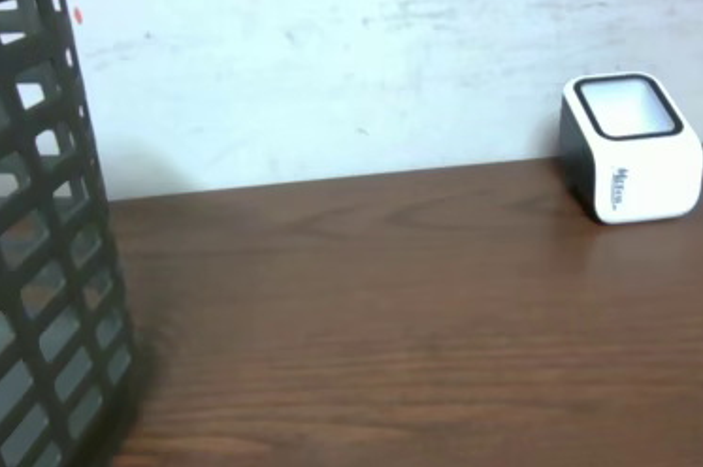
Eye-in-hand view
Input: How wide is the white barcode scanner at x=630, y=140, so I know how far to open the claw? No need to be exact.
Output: 11 centimeters.
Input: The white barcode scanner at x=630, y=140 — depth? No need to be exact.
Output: 46 centimeters.
